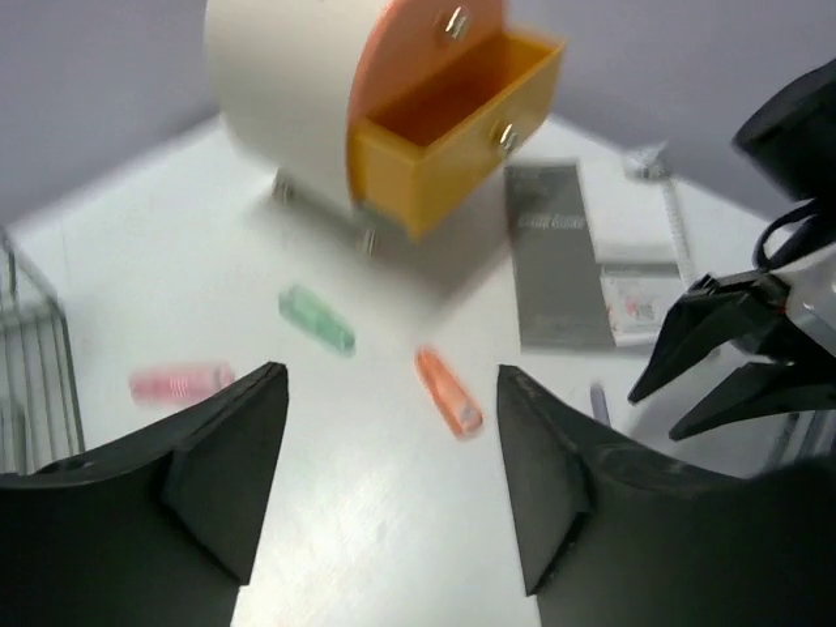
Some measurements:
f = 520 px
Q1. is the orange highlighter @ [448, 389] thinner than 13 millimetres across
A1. no

